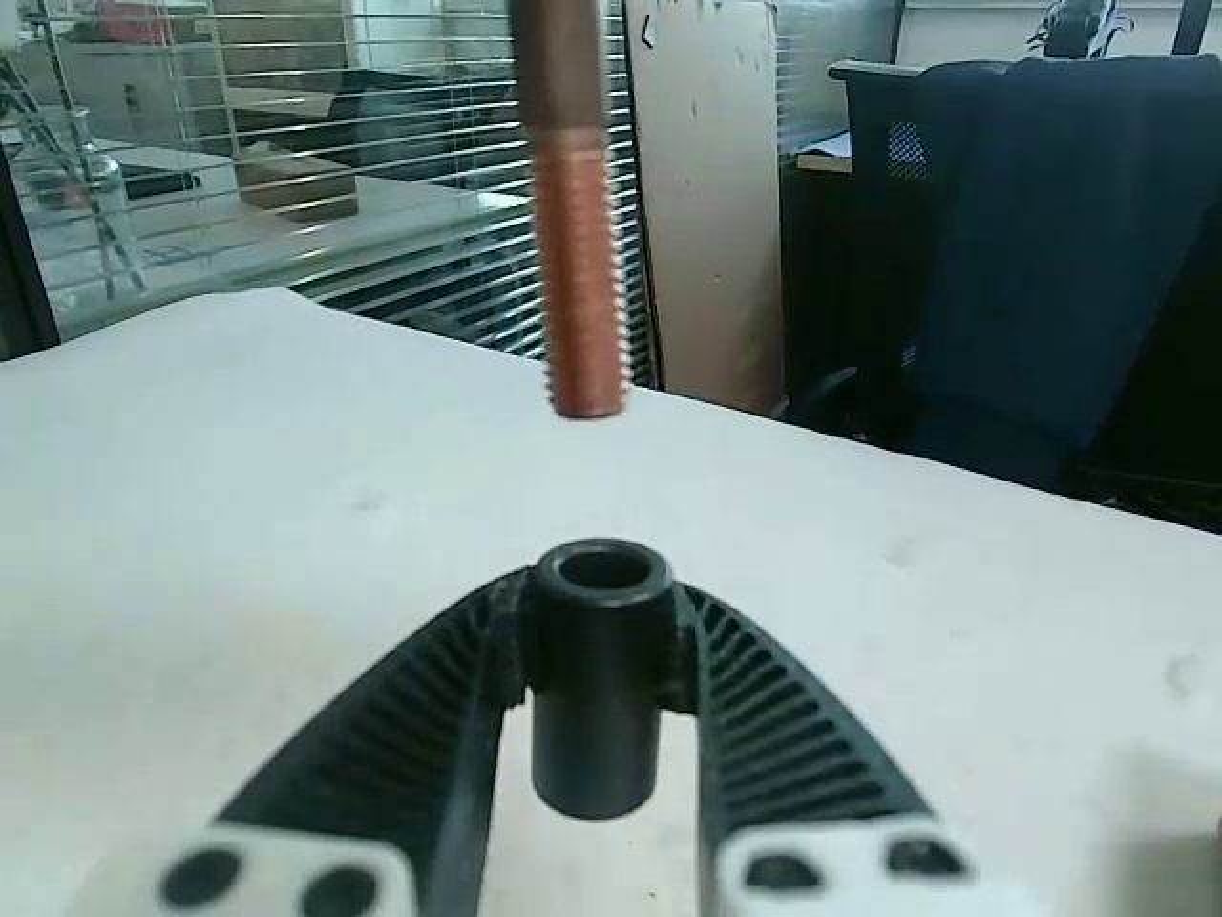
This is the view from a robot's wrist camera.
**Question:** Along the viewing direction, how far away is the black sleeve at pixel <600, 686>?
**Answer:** 12.1 cm

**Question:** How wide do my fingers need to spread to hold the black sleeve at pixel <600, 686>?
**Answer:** 2.1 cm

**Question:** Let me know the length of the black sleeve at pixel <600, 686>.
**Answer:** 4.2 cm

